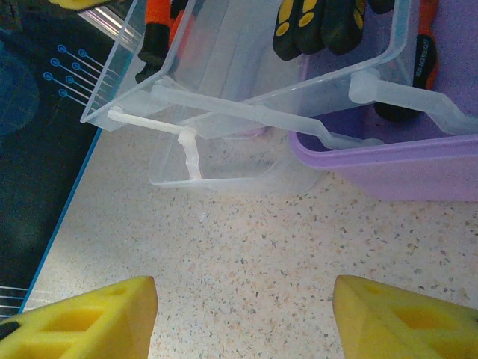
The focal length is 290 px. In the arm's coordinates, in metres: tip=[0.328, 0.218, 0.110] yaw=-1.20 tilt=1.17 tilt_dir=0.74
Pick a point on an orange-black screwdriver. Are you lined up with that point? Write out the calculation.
Orange-black screwdriver: at (426, 72)
Going straight down, the gripper lands at: (365, 321)
Gap right in the image ≈ 0.073 m
Gap up in the image ≈ 0.115 m
Image right, in the arm's axes = (cos(yaw), sin(yaw)) = (cos(-1.20), sin(-1.20)) = (0.362, -0.932)
Image up, in the arm's axes = (-sin(yaw), cos(yaw)) = (0.932, 0.362)
Move = gap right × image right + gap up × image up = 0.073 × (0.362, -0.932) + 0.115 × (0.932, 0.362) = (0.134, -0.026) m
Goal = tip + move = (0.328, 0.218) + (0.134, -0.026) = (0.462, 0.192) m
Length of the move = √(0.134² + (-0.026)²) = 0.136 m
Lined up (within 0.02 m)? 0.136 ≥ 0.02, so no
